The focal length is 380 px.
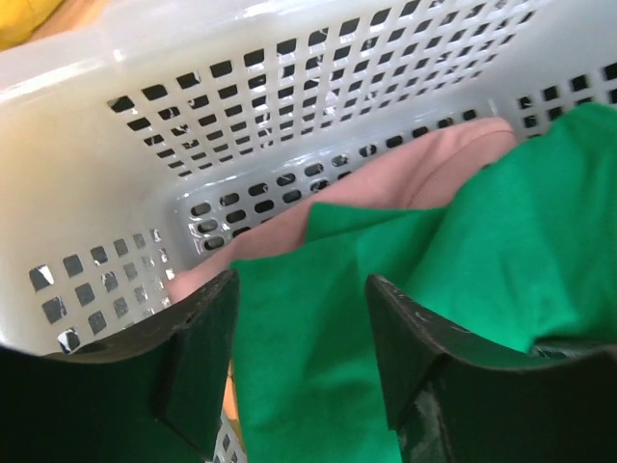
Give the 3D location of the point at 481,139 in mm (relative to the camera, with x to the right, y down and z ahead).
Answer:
(83, -46, 181)

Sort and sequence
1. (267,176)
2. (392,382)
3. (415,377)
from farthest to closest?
(267,176), (392,382), (415,377)

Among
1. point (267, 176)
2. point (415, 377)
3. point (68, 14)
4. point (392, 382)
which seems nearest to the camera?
point (415, 377)

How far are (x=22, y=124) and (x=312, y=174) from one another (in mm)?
133

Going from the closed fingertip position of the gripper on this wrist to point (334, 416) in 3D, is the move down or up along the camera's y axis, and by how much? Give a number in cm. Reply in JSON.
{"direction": "down", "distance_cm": 6.0}

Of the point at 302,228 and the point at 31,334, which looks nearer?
the point at 31,334

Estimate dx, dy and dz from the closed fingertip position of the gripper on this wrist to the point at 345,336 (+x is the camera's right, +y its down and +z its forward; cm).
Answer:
(1.8, 2.5, 1.7)

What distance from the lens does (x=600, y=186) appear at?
0.15m

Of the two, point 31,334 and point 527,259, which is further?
point 527,259

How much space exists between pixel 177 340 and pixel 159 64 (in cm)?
7.3

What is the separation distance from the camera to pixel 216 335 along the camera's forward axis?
4.40 inches

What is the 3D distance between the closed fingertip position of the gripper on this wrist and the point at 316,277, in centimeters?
2.0

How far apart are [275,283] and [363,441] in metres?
0.08

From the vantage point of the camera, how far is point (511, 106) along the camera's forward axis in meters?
0.21

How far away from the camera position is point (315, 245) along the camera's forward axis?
16.9 cm

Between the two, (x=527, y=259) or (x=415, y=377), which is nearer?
(x=415, y=377)

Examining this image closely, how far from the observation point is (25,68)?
9.0 cm

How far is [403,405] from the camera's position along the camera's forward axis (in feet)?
0.32

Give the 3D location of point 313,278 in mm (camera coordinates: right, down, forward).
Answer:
(2, 19, 168)

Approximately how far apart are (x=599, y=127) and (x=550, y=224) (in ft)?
0.15

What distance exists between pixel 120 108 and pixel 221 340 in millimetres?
78

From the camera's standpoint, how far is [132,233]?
0.16 m

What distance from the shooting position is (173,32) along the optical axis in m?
0.10

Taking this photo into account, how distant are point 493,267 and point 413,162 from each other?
63mm

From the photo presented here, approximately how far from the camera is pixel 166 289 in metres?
0.18

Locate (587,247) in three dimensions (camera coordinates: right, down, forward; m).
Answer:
(0.108, 0.005, 0.144)

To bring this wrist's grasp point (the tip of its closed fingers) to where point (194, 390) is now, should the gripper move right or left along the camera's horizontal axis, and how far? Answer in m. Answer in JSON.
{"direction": "left", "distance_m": 0.026}
